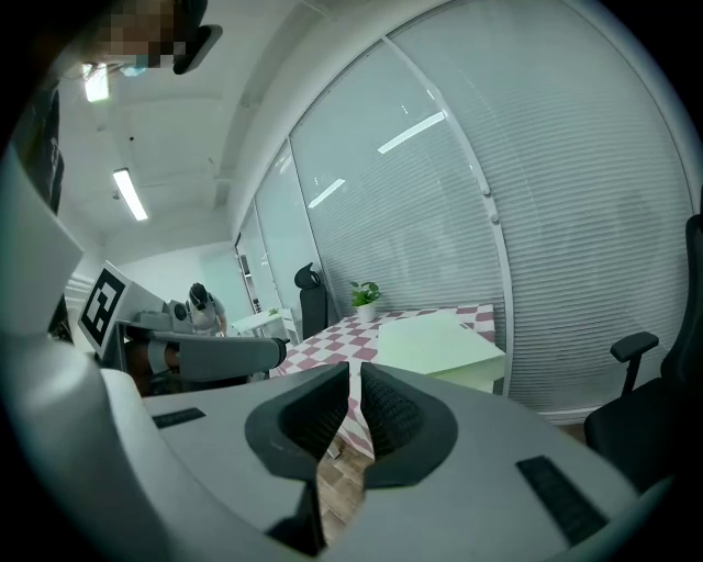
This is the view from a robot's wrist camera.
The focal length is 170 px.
- How far into the scene is the surface at 279,160, counting from the camera?
- 1.38 m.
- Range to the surface at 198,274?
- 2.75 m.
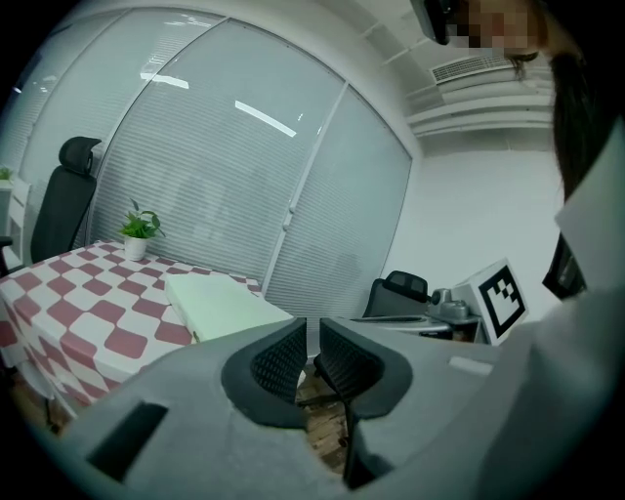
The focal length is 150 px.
- How far into the scene is the surface at 280,143, counting from the camera?
- 0.72 m.
- Range to the surface at 428,181?
- 1.38 m.
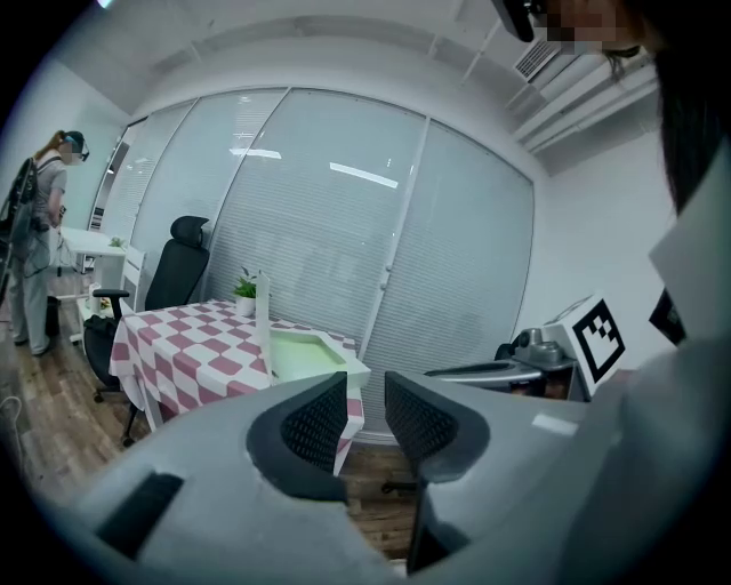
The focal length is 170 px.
- How far into the scene is the surface at 394,315, counting from the camera?
- 0.98 m.
- Range to the surface at 436,393?
- 0.07 m.
